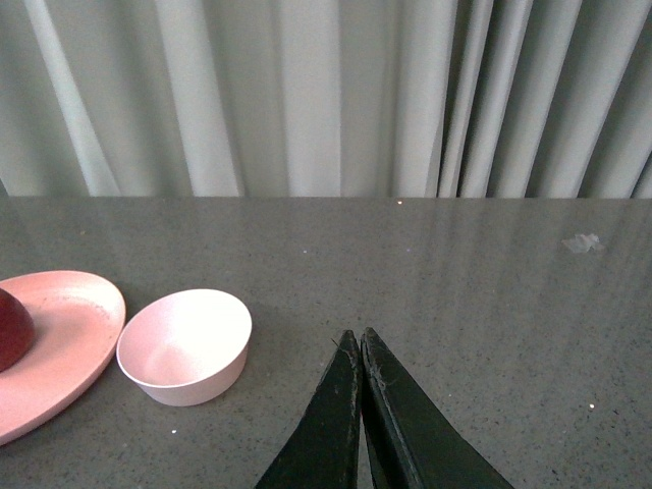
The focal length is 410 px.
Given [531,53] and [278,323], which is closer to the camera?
[278,323]

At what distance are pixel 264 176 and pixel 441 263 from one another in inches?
13.73

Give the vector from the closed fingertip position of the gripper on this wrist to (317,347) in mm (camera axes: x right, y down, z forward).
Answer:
(-17, 78, 313)

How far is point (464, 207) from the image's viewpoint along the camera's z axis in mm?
686

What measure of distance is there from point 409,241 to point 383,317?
17.2cm

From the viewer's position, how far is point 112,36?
585 mm

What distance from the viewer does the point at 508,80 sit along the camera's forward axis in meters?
0.57

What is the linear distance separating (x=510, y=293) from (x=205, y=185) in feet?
1.70

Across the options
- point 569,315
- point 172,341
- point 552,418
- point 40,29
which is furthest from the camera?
point 40,29

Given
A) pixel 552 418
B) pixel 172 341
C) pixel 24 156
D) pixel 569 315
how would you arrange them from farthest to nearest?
pixel 24 156 → pixel 569 315 → pixel 172 341 → pixel 552 418

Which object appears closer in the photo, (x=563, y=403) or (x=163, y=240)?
(x=563, y=403)

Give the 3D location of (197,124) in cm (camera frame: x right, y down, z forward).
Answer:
(-20.6, -19.9, 64.4)

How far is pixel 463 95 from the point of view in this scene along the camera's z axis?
0.59m

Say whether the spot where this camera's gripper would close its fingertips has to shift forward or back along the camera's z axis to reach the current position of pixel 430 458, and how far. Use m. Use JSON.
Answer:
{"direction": "back", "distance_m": 0.039}

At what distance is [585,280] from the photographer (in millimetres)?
510

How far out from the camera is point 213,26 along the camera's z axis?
1.884 feet

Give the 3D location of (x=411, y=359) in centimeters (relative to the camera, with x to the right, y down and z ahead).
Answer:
(8.4, 10.9, 40.1)

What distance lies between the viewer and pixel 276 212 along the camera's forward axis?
67.4 centimetres

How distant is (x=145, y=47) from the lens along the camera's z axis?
606 mm

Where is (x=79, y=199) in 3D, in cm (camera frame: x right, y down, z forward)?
(-44.2, -9.0, 72.2)

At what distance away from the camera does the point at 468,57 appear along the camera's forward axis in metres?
0.56

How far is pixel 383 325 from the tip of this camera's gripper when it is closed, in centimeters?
35.0

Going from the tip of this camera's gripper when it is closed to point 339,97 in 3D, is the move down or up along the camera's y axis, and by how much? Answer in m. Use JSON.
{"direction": "up", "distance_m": 0.251}

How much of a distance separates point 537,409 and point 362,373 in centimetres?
34.2

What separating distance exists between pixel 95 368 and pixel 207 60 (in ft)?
1.46

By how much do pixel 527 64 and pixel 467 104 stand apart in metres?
0.10
